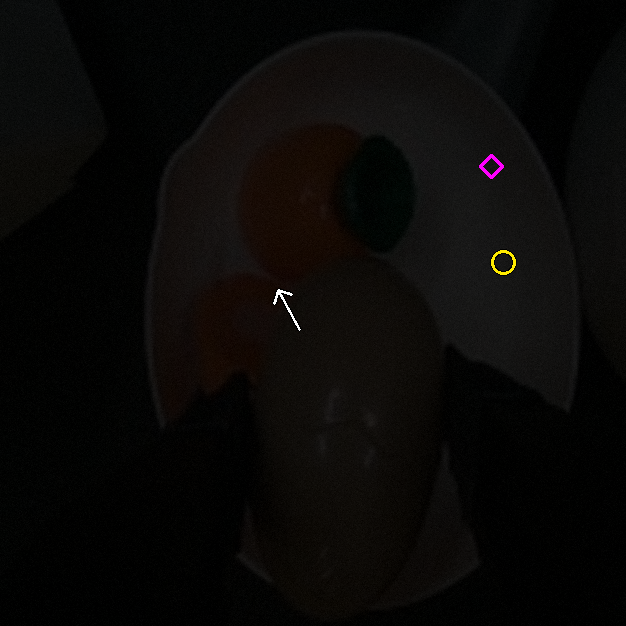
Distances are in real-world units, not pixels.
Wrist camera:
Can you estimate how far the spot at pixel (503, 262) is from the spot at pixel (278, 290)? 6.7 centimetres.
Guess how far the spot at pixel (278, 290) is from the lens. 18.6 centimetres.
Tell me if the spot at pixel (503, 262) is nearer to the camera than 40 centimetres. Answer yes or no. Yes.
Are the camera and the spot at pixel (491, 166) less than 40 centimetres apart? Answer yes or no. Yes.
